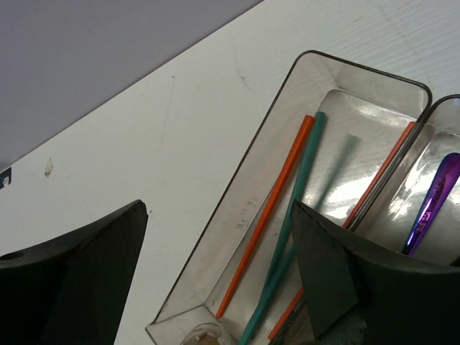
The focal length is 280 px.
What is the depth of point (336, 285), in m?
0.089
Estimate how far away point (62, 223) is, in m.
0.425
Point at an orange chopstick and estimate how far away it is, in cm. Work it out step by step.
Position in the image: (309, 120)
Edges: (220, 317), (311, 117)
Apparent span = sqrt((311 - 220)^2 + (317 - 117)^2) = 220 px
Actual span: about 18.7 cm
Depth = focal length * actual span / apparent span = 280 * 18.7 / 220 = 23.8 cm
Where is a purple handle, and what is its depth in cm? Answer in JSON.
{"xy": [448, 172], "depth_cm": 17.0}
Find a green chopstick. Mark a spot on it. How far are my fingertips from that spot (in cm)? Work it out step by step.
Where the fingertips would meet: at (218, 208), depth: about 14.9 cm
Green chopstick: at (313, 140), depth: about 22.0 cm
Forward = object depth - fingertip depth = 22.0 - 14.9 = 7.1 cm
Right of the fingertips: about 7.2 cm
Down from the fingertips: about -4.5 cm
Straight-line distance = sqrt(forward^2 + right^2 + down^2) = sqrt(7.1^2 + 7.2^2 + (-4.5)^2) = 11.1 cm
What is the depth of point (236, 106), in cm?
26.7
